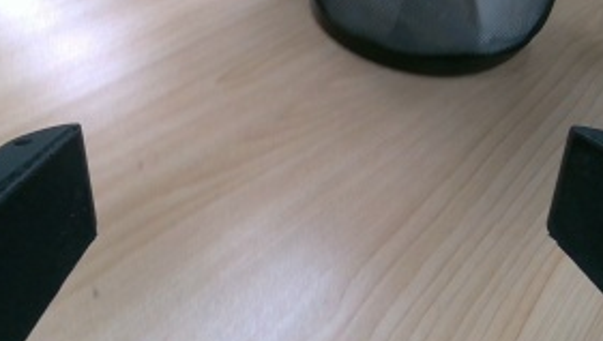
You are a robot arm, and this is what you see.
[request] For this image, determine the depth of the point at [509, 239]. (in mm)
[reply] 262 mm.
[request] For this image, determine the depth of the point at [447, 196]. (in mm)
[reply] 276 mm.
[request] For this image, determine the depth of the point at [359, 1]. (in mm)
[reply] 328 mm.
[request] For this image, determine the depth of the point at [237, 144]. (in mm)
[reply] 290 mm.
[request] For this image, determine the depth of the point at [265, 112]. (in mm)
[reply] 308 mm.
